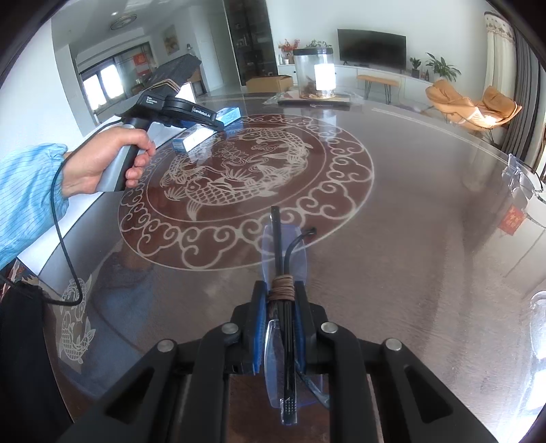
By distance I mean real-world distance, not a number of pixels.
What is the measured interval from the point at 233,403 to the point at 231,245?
0.382 ft

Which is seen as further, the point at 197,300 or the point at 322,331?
the point at 197,300

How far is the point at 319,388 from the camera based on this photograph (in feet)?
0.287

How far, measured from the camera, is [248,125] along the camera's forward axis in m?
0.334

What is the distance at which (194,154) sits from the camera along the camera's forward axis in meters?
0.291

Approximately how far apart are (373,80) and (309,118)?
233.6 cm

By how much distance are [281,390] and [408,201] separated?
0.186 meters

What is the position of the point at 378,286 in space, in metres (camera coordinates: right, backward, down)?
(0.068, -0.125, 0.035)

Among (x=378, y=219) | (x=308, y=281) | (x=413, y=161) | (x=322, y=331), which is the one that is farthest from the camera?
(x=413, y=161)

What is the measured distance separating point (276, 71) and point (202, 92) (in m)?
1.985

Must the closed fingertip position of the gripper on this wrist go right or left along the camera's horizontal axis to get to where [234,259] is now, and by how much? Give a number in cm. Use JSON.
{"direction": "left", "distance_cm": 3.3}

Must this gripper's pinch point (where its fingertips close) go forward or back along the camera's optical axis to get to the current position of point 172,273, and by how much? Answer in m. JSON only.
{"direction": "forward", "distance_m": 0.025}

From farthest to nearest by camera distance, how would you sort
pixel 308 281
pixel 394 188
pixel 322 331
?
1. pixel 394 188
2. pixel 308 281
3. pixel 322 331

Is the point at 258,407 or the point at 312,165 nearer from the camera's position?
the point at 258,407

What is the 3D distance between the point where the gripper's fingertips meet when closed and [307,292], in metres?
0.019

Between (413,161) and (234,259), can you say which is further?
(413,161)

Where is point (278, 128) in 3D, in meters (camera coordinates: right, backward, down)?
(0.005, -0.305, -0.169)

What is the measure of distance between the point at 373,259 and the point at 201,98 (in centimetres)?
81.0

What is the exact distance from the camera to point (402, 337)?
100mm

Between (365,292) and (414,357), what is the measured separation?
0.235ft

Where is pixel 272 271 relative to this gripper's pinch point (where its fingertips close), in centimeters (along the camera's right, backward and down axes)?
(-0.4, -1.3, -1.1)

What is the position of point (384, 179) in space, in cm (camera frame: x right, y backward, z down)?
(11.3, -19.3, -5.7)

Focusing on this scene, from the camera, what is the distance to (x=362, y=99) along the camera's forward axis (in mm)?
370

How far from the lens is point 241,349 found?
0.225ft

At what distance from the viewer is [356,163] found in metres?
0.217

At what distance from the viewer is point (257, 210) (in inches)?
7.32

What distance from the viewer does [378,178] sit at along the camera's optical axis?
0.641ft
